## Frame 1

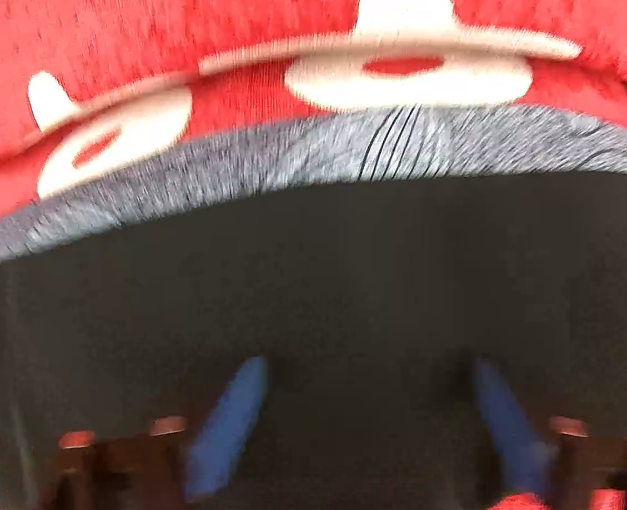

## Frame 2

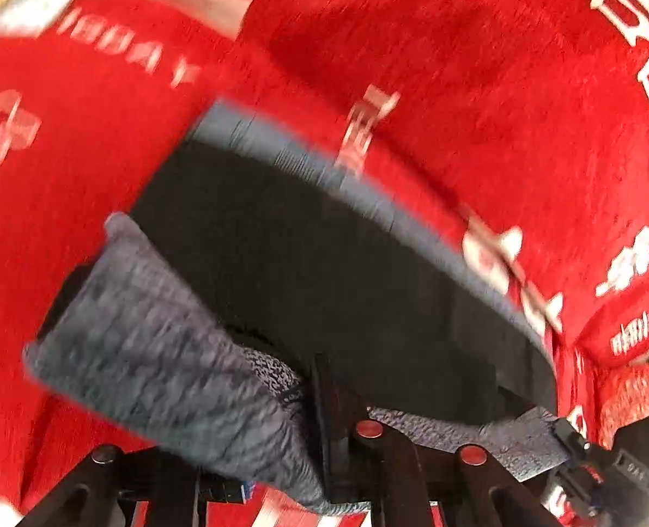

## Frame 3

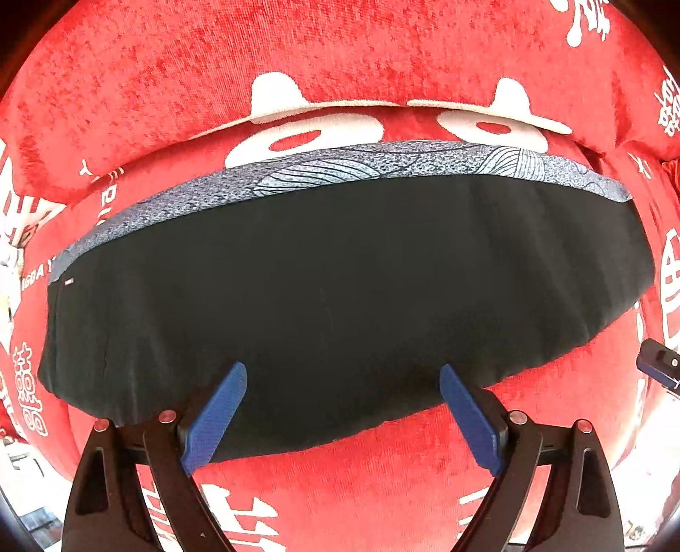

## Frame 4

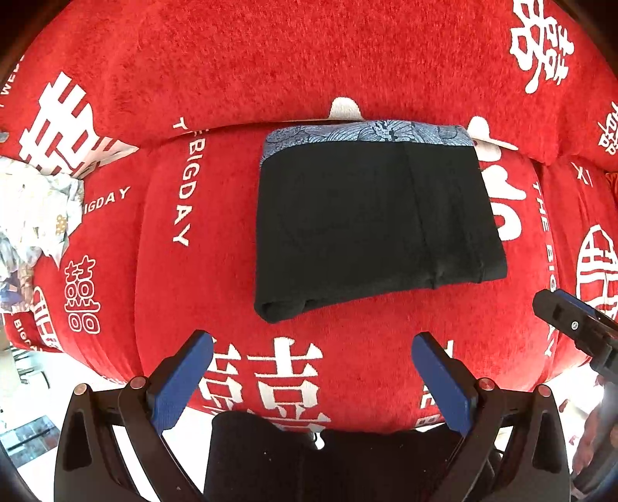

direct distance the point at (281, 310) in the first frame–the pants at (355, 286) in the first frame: 0.026 m.
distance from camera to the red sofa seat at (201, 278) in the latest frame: 0.309 m.
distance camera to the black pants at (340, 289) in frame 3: 0.152 m.
